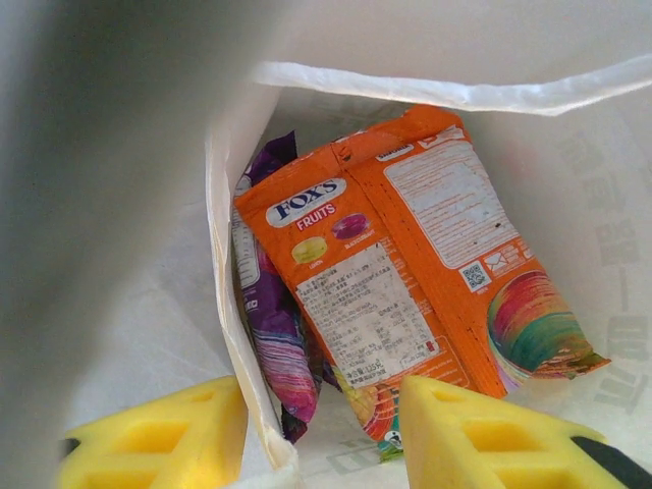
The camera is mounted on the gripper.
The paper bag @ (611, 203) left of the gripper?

Nope

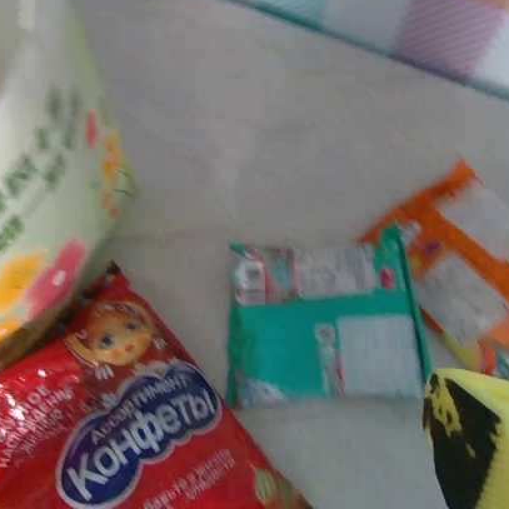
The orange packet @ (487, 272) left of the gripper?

Nope

